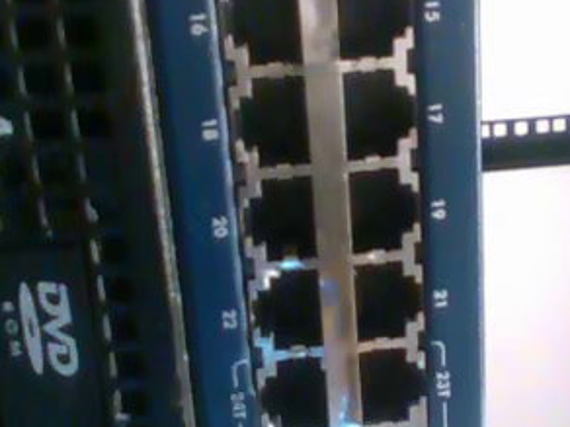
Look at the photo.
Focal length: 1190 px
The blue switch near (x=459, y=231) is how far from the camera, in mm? 171 millimeters
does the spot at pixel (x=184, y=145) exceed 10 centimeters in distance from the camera Yep
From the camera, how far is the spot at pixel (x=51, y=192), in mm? 156 millimeters
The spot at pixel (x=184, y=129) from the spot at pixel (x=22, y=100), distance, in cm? 2.2 centimeters
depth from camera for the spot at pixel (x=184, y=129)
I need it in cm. 16.4 centimeters
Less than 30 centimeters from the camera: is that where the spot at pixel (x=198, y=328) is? Yep
